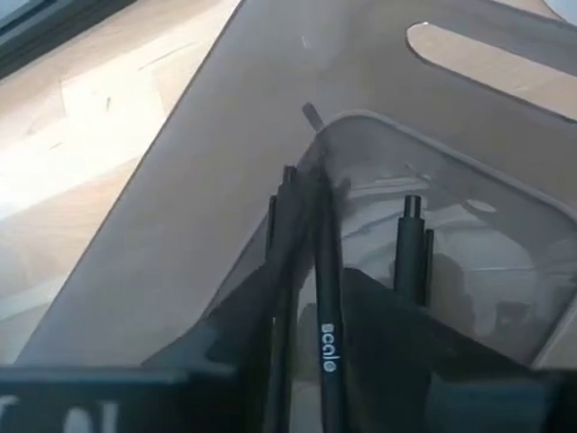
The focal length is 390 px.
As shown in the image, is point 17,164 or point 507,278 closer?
point 507,278

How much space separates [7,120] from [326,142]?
220mm

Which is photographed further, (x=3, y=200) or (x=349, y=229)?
(x=3, y=200)

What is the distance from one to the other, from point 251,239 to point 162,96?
101 millimetres

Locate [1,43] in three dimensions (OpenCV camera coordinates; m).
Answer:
(-0.186, -0.112, 0.243)

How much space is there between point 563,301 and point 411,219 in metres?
0.061

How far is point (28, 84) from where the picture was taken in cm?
25.1

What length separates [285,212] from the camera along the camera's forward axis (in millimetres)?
167

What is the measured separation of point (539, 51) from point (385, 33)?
0.063 meters

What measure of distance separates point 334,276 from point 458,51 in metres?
0.111

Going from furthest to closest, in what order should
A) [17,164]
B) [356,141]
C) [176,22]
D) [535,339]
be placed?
[17,164] → [176,22] → [356,141] → [535,339]

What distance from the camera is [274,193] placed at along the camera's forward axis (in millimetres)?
180

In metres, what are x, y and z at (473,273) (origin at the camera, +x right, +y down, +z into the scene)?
(0.072, 0.022, 0.154)

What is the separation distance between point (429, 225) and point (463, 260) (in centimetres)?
1.9

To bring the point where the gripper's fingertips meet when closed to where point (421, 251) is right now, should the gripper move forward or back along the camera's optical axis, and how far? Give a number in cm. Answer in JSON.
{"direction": "forward", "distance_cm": 4.7}

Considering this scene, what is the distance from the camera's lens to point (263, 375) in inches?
2.85

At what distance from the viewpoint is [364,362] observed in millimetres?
85

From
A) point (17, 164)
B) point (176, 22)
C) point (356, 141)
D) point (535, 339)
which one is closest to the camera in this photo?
point (535, 339)

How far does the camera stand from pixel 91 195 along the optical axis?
0.220 metres

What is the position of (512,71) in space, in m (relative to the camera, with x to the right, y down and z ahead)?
(0.093, -0.060, 0.162)

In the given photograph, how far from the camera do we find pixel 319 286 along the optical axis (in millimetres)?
159

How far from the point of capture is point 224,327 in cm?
6.6

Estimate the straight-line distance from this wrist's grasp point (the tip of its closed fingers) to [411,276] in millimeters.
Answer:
61

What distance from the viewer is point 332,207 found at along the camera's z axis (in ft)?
0.561

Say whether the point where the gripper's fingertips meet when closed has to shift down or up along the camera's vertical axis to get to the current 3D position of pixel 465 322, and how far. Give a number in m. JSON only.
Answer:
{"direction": "down", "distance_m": 0.023}

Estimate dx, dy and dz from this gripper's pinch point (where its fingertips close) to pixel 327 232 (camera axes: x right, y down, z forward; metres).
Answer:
(0.009, -0.011, 0.052)

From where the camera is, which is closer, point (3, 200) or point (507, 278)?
point (507, 278)
